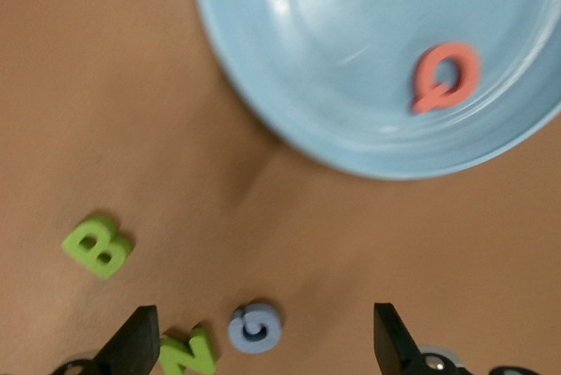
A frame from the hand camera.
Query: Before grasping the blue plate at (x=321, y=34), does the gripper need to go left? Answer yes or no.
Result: no
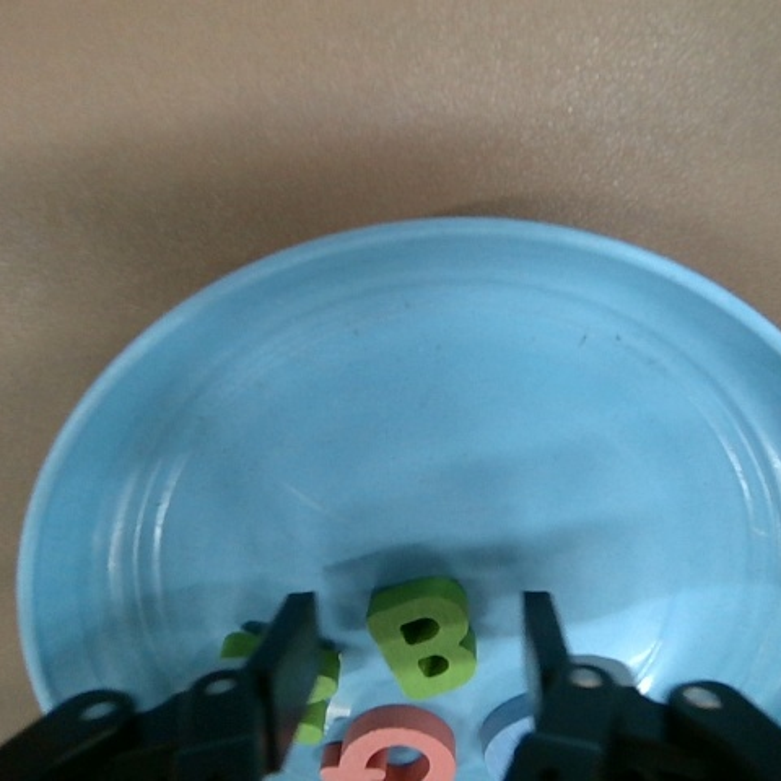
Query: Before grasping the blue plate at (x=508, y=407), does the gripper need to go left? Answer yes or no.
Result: no
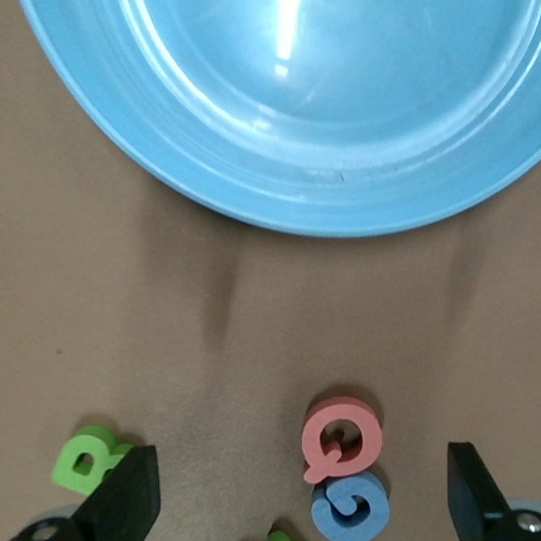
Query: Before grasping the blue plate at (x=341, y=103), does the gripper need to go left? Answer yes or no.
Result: no
